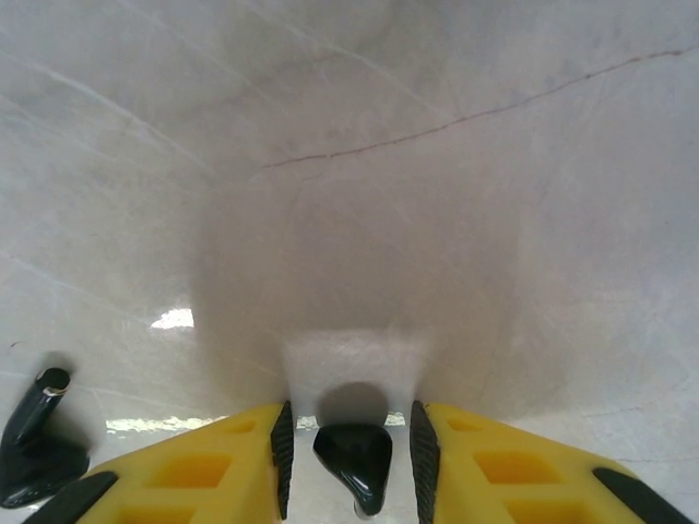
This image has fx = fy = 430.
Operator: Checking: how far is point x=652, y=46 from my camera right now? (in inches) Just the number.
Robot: 2.4
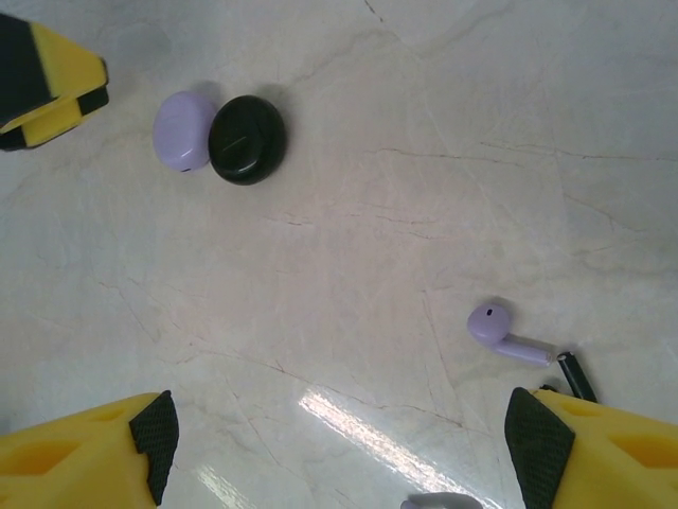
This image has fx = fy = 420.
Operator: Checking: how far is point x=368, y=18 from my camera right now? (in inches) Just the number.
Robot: 8.1
